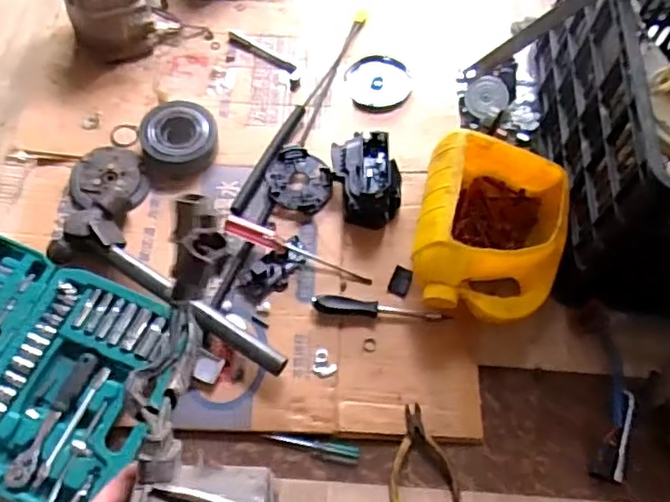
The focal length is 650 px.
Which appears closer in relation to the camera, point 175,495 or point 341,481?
point 175,495

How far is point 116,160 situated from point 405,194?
404mm

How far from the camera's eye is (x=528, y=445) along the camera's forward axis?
0.765m

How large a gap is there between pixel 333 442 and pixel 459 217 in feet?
1.063

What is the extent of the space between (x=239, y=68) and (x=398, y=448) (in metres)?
0.615

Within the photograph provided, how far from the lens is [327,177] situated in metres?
0.893

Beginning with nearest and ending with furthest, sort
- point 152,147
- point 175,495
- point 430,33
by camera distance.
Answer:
point 175,495, point 152,147, point 430,33

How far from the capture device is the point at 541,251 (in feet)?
2.589

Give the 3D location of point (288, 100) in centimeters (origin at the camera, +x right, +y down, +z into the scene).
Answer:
(-7.0, -22.8, 97.8)

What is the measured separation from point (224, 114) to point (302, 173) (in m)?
0.165

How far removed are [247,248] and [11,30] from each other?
1.873 ft

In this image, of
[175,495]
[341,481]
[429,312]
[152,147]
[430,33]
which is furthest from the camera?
[430,33]

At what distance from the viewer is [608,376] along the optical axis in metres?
0.799

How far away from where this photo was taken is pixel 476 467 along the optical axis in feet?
2.461

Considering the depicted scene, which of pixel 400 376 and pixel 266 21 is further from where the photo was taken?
pixel 266 21

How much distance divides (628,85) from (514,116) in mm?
305

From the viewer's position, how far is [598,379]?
799 mm

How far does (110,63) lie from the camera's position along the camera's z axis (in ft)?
3.285

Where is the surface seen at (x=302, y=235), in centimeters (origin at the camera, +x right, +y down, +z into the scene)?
(-4.3, -2.1, 86.1)

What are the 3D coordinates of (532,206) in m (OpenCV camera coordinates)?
(0.272, -0.061, 0.889)

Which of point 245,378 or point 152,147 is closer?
point 245,378

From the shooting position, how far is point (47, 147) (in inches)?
36.09

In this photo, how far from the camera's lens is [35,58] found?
100.3 centimetres
